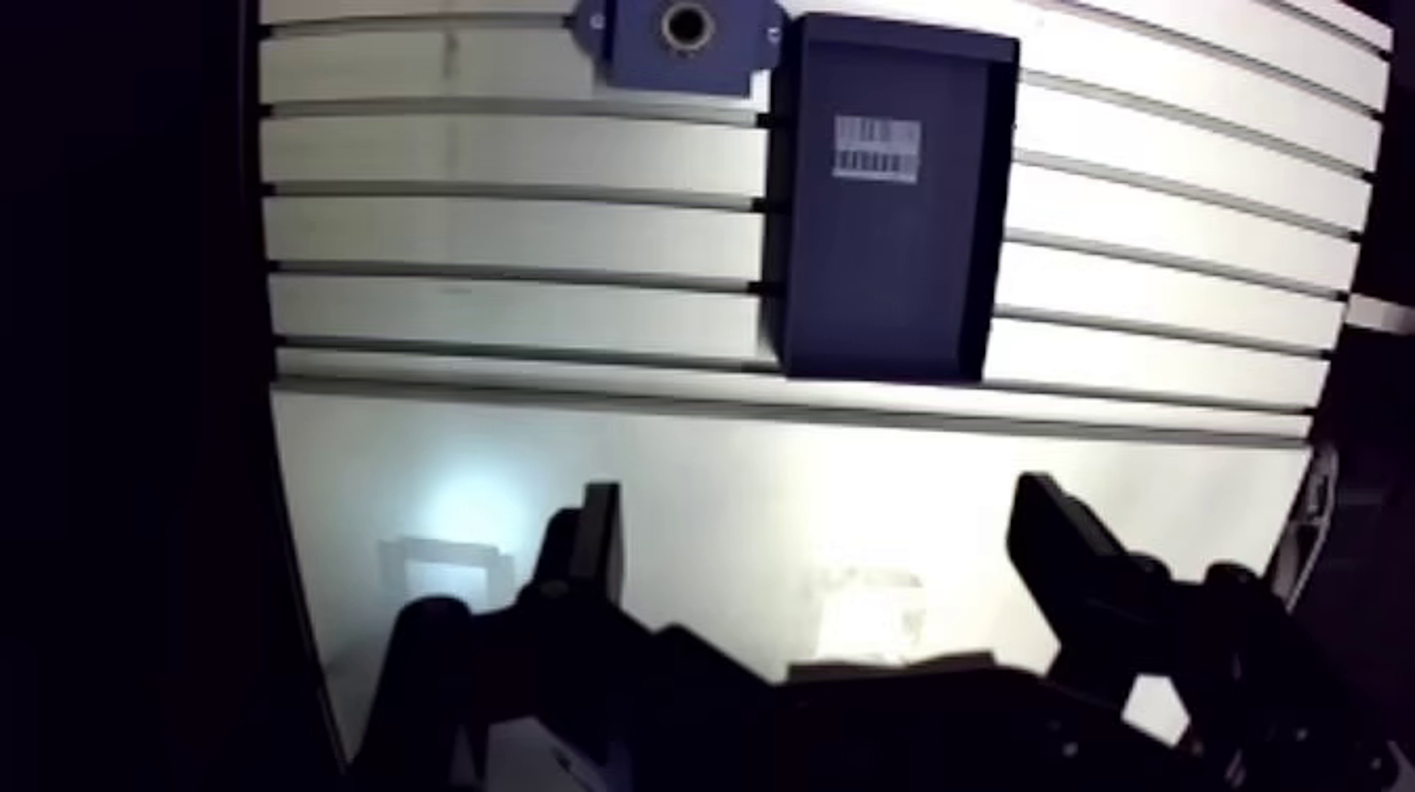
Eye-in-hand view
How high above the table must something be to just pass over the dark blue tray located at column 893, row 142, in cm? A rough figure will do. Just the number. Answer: 3
